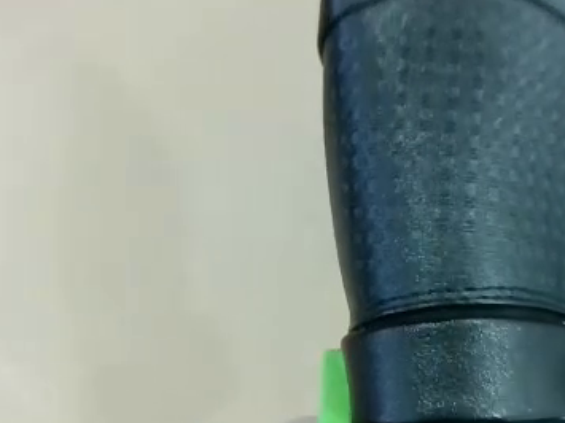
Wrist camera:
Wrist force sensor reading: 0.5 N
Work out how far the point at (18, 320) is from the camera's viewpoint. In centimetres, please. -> 40.5
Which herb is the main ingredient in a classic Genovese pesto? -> Fresh basil
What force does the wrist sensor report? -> The wrist sensor reports a force of 0.5 N.
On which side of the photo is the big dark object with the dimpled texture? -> The right side
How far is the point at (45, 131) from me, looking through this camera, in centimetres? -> 38.7
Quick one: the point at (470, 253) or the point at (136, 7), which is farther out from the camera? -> point at (136, 7)
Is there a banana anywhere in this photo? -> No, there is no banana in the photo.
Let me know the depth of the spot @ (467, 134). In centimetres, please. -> 11.4
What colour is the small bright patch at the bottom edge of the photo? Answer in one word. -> Green
